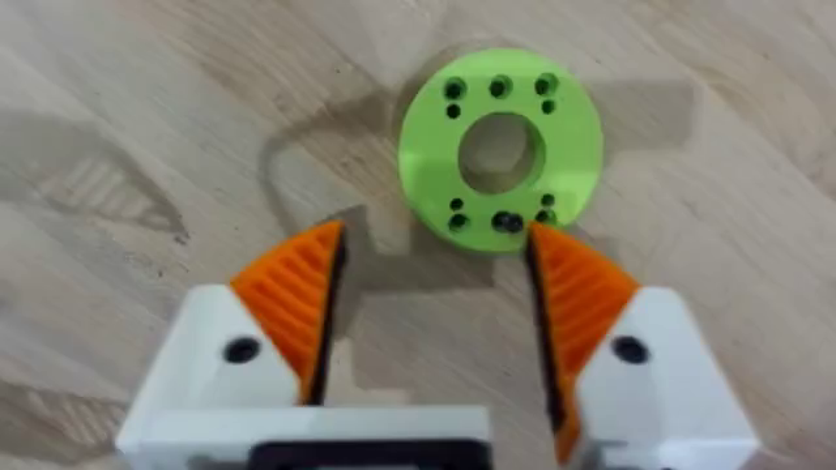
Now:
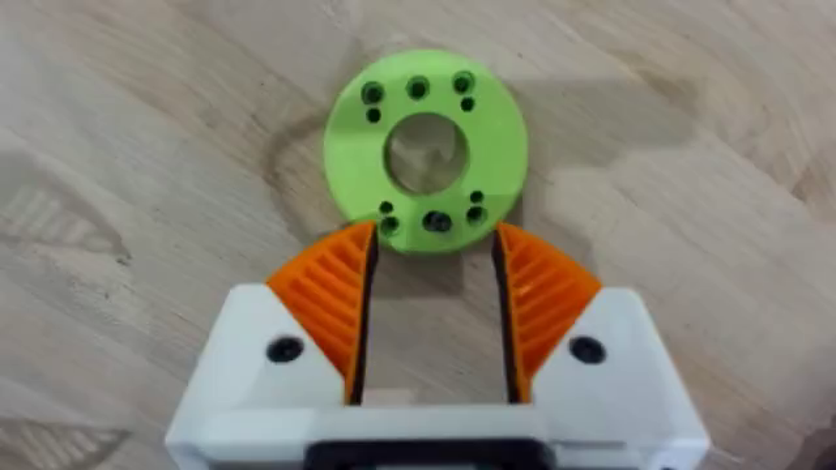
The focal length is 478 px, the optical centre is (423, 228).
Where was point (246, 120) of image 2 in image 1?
[318, 107]
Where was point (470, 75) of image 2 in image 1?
[553, 77]
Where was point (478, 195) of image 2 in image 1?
[549, 198]
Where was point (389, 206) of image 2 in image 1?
[460, 203]
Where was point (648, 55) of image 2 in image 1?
[724, 71]
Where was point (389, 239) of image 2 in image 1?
[454, 236]
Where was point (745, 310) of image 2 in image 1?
[796, 330]
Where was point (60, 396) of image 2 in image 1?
[105, 371]
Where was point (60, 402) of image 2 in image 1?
[105, 377]
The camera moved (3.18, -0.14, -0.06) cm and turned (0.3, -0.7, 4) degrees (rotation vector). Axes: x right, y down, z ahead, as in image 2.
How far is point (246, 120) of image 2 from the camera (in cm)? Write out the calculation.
Same point in image 1: (318, 107)
Lens distortion: small
Without the rotation = (318, 107) rotated by (-0.3, 0.7, -4) degrees = (316, 117)
Disparity in x = 316 - 246 = 70 px
Pixels from centre = 316 - 423 = -107 px
Depth = (focal length × move right - pixels from centre × move ahead) / disparity = (478 × 3.18 - (-107) × (-0.06)) / 70 = (1520.04 - 6.42) / 70 = 1513.62 / 70 = 21.6 cm
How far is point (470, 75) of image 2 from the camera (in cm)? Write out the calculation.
Same point in image 1: (553, 77)
Lens distortion: small
Without the rotation = (553, 77) rotated by (-0.3, 0.7, -4) degrees = (548, 70)
Disparity in x = 548 - 470 = 78 px
Pixels from centre = 548 - 423 = 125 px
Depth = (focal length × move right - pixels from centre × move ahead) / disparity = (478 × 3.18 - 125 × (-0.06)) / 78 = (1520.04 - (-7.5)) / 78 = 1527.54 / 78 = 19.6 cm
